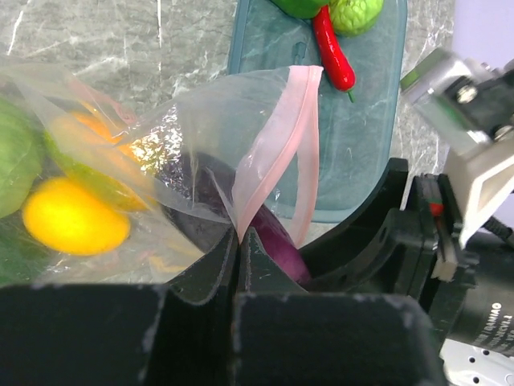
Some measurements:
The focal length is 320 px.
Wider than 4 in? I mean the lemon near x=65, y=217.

no

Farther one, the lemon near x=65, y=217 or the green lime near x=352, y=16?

green lime

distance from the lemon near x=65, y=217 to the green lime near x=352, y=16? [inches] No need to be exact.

16

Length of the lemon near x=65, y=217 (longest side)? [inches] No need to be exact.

3

